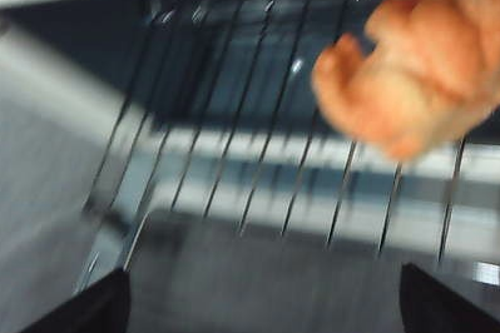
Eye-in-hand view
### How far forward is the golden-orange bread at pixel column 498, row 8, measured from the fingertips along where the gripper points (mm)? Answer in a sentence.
Counting only the direction the gripper points, the golden-orange bread at pixel column 498, row 8 is ahead of the jaw tips by 88 mm.

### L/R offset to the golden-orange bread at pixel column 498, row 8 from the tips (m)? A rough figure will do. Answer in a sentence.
The side-to-side move that centers the gripper on the golden-orange bread at pixel column 498, row 8 is 0.08 m right.

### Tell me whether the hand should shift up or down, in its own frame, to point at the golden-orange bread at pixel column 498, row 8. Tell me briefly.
It's up in the gripper's frame.

